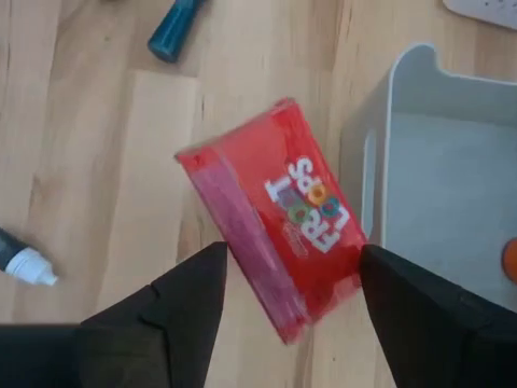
If the camera pans right, will the white bin at column 434, row 178 drift toward the middle of the frame? Yes
To centre the white bin at column 434, row 178, which direction would be counterproductive to pan, right or left? Left
